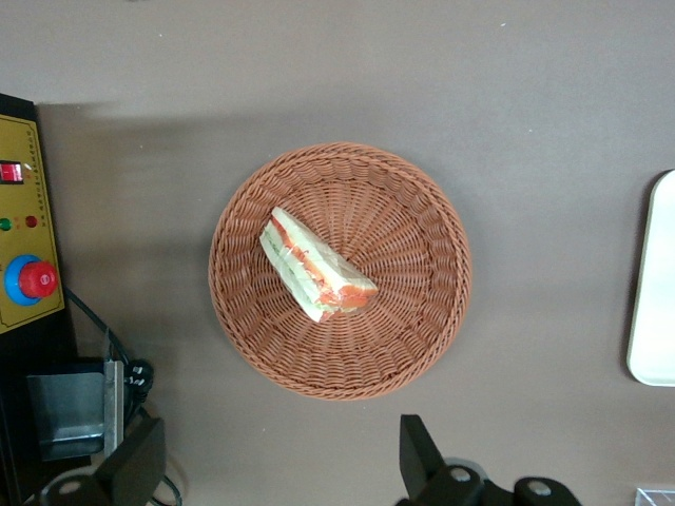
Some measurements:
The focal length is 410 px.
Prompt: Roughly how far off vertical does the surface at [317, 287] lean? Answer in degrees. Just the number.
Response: 60

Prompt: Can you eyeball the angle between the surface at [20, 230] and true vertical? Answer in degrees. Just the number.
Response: 4

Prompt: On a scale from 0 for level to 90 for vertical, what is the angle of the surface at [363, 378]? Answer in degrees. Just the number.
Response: 36

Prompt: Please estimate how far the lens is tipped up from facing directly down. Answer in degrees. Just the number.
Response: 8

